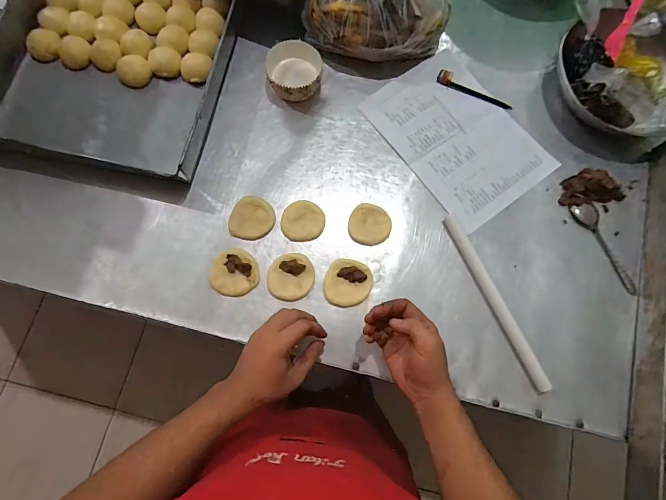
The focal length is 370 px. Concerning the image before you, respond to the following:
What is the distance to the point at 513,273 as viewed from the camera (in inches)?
22.57

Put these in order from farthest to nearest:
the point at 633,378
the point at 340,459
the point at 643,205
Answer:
1. the point at 643,205
2. the point at 633,378
3. the point at 340,459

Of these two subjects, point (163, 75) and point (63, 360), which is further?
point (63, 360)

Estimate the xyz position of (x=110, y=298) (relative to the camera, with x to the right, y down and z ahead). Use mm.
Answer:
(-329, 72, 541)

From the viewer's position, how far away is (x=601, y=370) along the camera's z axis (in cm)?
54.5

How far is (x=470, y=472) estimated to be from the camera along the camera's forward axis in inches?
15.61

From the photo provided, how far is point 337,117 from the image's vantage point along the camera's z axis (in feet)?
2.103

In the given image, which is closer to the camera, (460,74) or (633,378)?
(633,378)

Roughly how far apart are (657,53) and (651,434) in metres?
0.641

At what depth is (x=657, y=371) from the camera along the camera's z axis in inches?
19.46

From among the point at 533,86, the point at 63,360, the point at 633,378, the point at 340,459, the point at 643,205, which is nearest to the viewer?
the point at 340,459

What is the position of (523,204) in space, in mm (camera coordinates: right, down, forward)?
(311, -74, 600)

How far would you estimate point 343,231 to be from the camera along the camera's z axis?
58.4 cm

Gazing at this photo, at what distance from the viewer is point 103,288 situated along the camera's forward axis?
0.548 m

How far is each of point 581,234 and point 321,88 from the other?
497 millimetres

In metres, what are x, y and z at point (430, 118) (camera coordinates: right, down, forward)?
(0.167, -0.225, 0.628)

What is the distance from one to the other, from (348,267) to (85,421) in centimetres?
149.8

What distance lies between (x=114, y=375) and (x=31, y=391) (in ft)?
0.873

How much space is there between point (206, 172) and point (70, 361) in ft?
4.148

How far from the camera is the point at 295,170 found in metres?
0.608

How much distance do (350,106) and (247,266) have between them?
0.334 meters

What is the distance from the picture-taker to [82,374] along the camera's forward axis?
1427mm
